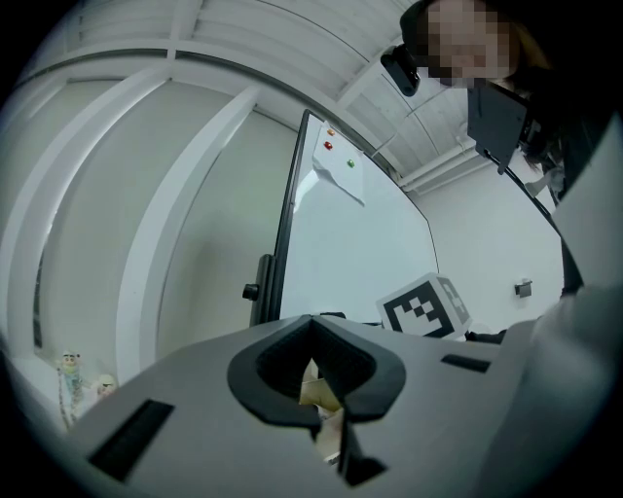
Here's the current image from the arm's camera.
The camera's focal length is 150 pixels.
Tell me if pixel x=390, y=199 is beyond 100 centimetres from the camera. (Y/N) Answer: N
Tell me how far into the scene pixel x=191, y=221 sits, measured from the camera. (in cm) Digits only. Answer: 56.9
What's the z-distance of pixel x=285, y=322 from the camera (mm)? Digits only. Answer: 95
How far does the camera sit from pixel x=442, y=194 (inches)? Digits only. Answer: 57.6
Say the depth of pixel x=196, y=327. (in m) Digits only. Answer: 0.470
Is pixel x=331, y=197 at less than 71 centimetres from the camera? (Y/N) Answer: Y
